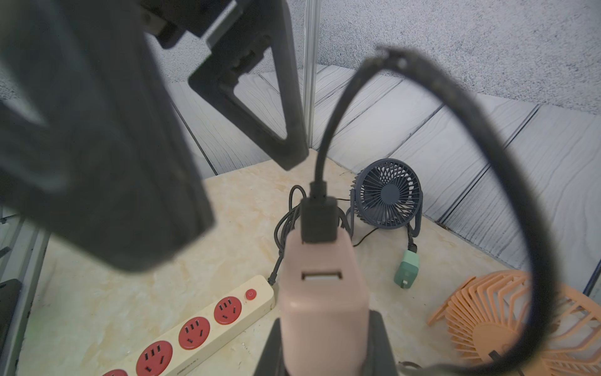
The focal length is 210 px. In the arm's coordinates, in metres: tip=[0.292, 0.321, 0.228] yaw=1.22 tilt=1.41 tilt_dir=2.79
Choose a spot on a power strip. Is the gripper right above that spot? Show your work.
Power strip: pixel (170, 357)
Spot straight below the gripper: below the image
Offset right in the image ≈ -0.146 m
Offset up in the image ≈ 0.051 m
Image right, in the arm's axes = (cos(yaw), sin(yaw)) = (cos(1.22), sin(1.22)) = (0.344, 0.939)
Image up, in the arm's axes = (-sin(yaw), cos(yaw)) = (-0.939, 0.344)
Move = offset right · image right + offset up · image up = -0.146 · (0.344, 0.939) + 0.051 · (-0.939, 0.344) = (-0.098, -0.120) m
Goal = tip + move = (0.292, 0.321) + (-0.098, -0.120) = (0.194, 0.201) m
Length of the move = √((-0.098)² + (-0.120)²) = 0.155 m
Lined up (within 0.02 m)? 0.155 ≥ 0.02, so no
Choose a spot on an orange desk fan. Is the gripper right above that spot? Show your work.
Orange desk fan: pixel (485, 310)
Spot straight below the gripper: below the image
Offset right in the image ≈ 0.206 m
Offset up in the image ≈ 0.077 m
Image right, in the arm's axes = (cos(yaw), sin(yaw)) = (cos(1.22), sin(1.22)) = (0.344, 0.939)
Image up, in the arm's axes = (-sin(yaw), cos(yaw)) = (-0.939, 0.344)
Move = offset right · image right + offset up · image up = 0.206 · (0.344, 0.939) + 0.077 · (-0.939, 0.344) = (-0.001, 0.220) m
Goal = tip + move = (0.292, 0.321) + (-0.001, 0.220) = (0.291, 0.541) m
Length of the move = √((-0.001)² + 0.220²) = 0.220 m
Lined up (within 0.02 m)? 0.220 ≥ 0.02, so no
